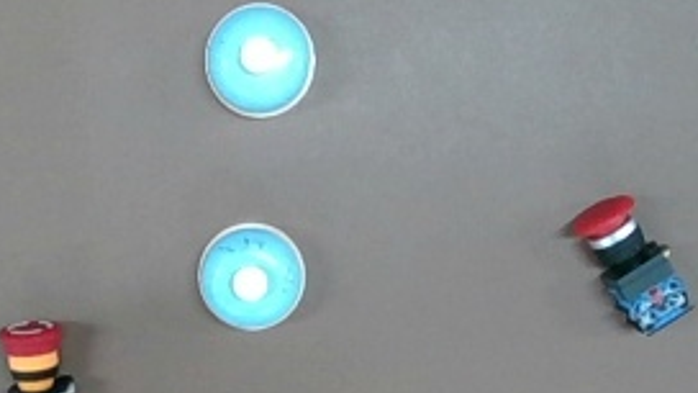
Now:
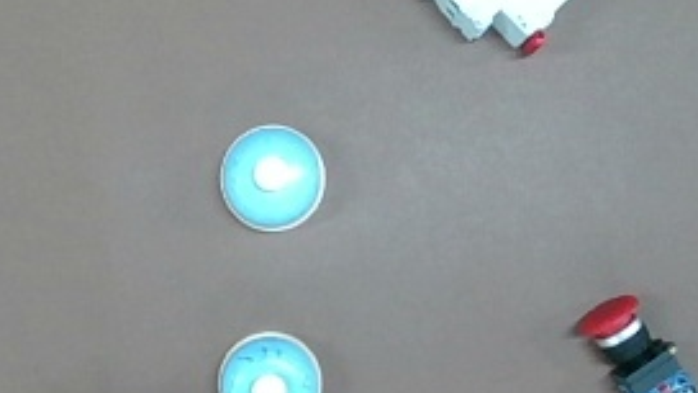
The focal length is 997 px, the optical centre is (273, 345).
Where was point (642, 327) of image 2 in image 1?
[637, 229]
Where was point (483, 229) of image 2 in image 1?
[478, 122]
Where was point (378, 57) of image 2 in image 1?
out of view
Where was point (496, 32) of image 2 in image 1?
out of view
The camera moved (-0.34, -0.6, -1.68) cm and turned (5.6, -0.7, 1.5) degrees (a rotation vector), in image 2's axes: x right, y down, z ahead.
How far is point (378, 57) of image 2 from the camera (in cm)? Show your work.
Same point in image 1: out of view, so can't triangulate
Depth by eye ≈ 60.4 cm
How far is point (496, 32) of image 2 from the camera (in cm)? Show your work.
Same point in image 1: out of view, so can't triangulate
Depth by eye ≈ 60.0 cm
